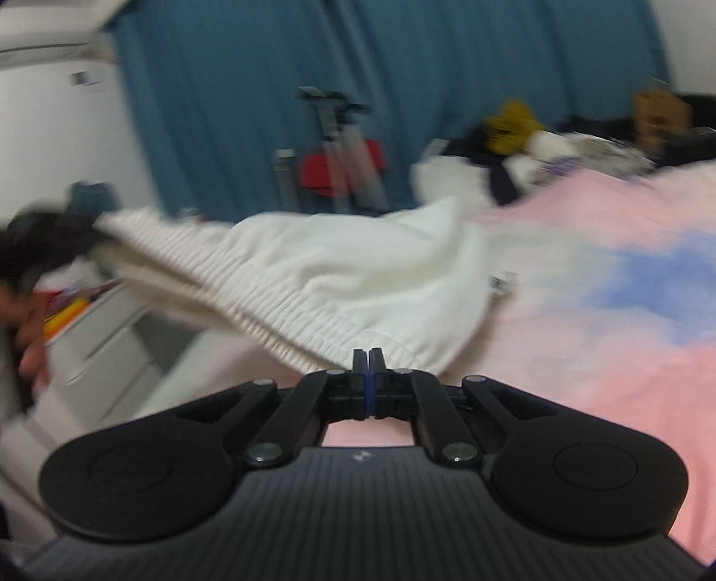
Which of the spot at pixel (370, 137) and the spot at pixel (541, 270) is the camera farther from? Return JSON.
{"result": "spot at pixel (370, 137)"}
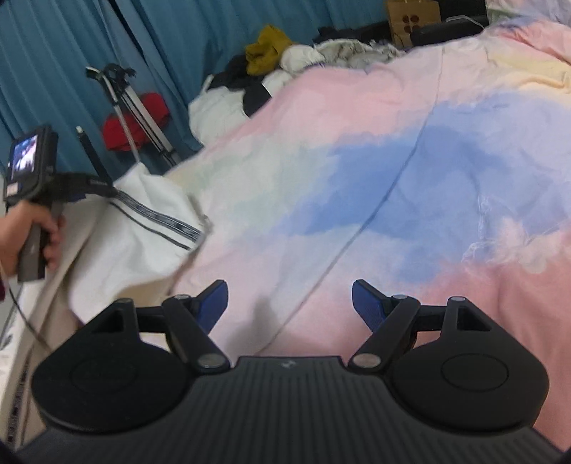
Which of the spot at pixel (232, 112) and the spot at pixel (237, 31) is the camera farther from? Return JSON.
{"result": "spot at pixel (237, 31)"}
